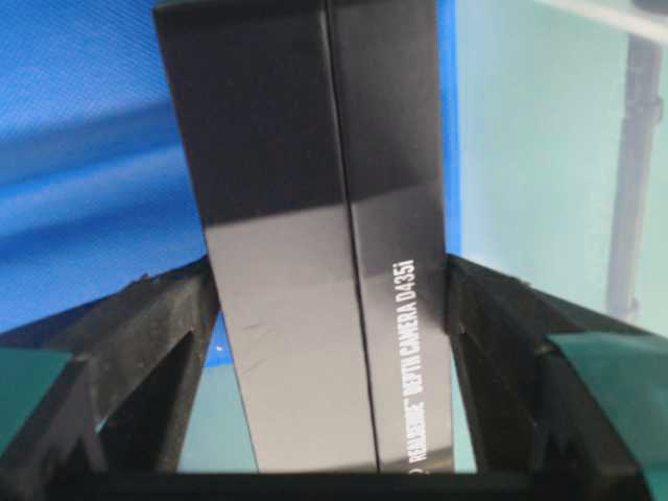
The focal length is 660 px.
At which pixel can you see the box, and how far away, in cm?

(314,262), 14.6 cm

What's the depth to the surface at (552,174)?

25.6 cm.

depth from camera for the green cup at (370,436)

This photo doesn't show any green cup.

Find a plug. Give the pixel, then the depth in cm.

I can't answer that: there isn't a plug in the photo.

